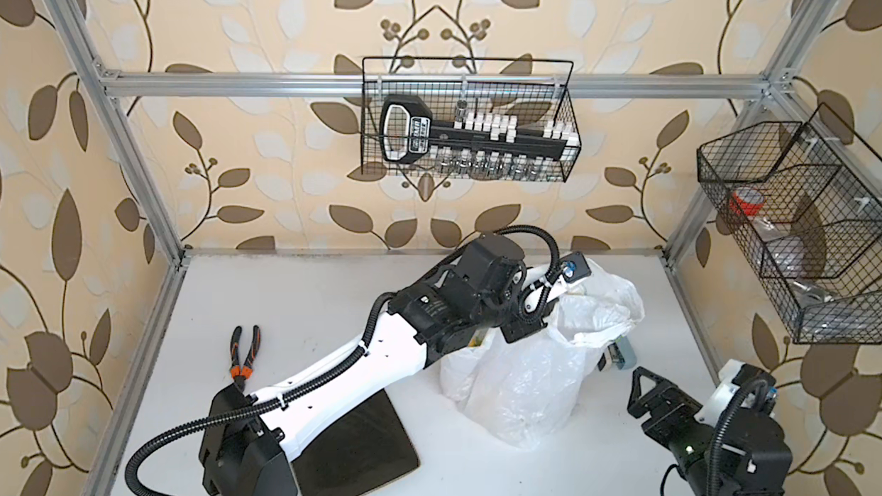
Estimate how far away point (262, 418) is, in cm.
47.7
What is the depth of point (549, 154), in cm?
87.8
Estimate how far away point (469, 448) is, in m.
0.929
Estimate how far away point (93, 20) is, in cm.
87.7
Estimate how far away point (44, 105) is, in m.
0.828
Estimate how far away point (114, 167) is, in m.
1.041
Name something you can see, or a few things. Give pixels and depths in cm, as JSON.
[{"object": "red capped clear bottle", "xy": [747, 200], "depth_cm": 89.5}, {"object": "black tool in basket", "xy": [409, 135], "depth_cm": 86.6}, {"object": "side black wire basket", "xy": [844, 256], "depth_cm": 74.8}, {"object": "rear black wire basket", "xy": [518, 131], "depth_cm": 83.1}]
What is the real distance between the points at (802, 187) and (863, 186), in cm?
10.5
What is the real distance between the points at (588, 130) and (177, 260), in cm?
96.2
